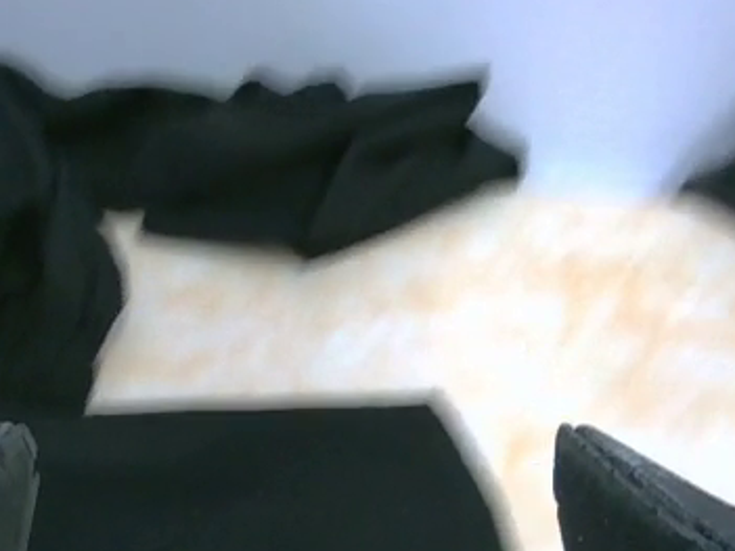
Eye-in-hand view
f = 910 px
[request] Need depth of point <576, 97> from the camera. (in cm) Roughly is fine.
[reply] 59
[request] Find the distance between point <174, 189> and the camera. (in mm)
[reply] 509
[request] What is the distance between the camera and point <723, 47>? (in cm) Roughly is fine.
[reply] 57
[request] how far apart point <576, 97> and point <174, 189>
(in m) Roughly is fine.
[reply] 0.26
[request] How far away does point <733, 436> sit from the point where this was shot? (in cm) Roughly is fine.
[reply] 41
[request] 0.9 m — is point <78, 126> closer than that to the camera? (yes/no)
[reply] Yes
